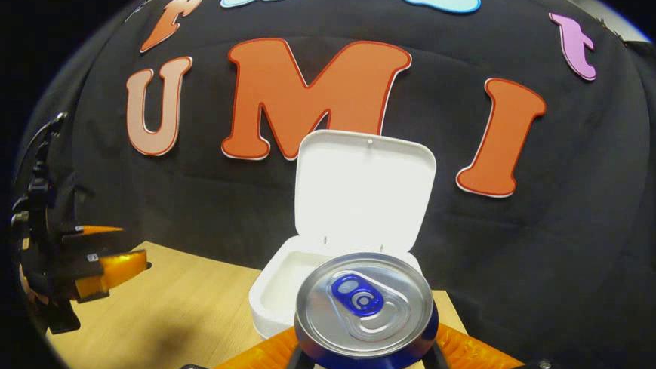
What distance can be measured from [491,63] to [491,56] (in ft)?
0.057

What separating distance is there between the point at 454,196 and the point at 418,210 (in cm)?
21.9

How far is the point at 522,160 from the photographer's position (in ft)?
1.391

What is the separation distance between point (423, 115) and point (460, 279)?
21.31 inches

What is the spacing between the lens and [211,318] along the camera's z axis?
474 millimetres

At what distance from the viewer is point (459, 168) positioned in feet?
1.522

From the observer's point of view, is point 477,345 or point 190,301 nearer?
point 477,345

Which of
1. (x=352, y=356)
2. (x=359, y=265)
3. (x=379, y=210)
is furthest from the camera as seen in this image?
(x=379, y=210)

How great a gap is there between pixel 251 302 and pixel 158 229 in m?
0.728

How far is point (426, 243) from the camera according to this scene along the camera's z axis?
0.558 m

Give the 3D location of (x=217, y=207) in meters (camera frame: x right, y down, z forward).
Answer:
(-0.300, 0.058, 0.609)

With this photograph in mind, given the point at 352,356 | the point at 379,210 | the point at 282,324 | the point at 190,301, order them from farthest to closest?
the point at 190,301, the point at 379,210, the point at 282,324, the point at 352,356

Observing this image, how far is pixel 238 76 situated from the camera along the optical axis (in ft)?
1.456

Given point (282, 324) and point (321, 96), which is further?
point (321, 96)

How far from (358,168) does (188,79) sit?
1.589 ft

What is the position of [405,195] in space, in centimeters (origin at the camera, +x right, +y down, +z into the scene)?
(10.8, 1.5, 33.0)

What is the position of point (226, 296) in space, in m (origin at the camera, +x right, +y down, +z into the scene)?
(-0.298, 0.334, 0.574)

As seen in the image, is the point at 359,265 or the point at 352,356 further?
the point at 359,265

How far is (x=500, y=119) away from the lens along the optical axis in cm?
40.4

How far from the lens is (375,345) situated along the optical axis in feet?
0.237

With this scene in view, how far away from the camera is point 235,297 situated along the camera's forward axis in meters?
0.575

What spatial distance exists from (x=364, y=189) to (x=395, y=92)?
0.772ft

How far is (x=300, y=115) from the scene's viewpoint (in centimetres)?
45.9
